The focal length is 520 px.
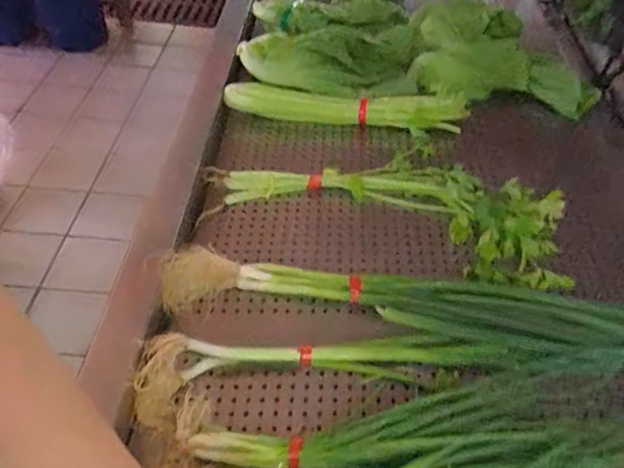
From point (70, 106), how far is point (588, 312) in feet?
6.187

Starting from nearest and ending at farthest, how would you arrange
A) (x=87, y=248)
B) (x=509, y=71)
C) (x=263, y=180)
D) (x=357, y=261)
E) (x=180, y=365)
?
(x=180, y=365), (x=357, y=261), (x=263, y=180), (x=509, y=71), (x=87, y=248)

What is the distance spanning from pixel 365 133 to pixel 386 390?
45.1cm

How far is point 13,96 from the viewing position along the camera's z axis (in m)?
1.912

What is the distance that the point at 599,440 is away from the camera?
1.524 ft

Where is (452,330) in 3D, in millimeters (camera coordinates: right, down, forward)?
(159, 109, 573)

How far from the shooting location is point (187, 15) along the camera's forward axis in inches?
85.50

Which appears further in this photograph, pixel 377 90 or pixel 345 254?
pixel 377 90

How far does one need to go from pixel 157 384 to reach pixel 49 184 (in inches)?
47.82

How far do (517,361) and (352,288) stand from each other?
201mm

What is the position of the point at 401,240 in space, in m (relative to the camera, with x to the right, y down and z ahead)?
(0.121, 0.008, 0.685)

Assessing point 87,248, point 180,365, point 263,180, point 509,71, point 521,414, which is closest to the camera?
point 521,414

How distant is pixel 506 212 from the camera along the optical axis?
2.232 ft

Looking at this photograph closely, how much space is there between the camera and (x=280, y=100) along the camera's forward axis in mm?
867

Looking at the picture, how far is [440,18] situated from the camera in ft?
3.146

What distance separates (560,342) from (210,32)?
193.2cm

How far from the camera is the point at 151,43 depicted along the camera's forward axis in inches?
77.54

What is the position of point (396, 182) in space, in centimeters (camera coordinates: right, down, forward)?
(12.2, -7.4, 73.7)

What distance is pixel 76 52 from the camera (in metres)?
1.862

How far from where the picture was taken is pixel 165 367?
0.561 metres

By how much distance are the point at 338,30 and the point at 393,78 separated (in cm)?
14.3

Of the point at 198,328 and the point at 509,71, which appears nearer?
the point at 198,328
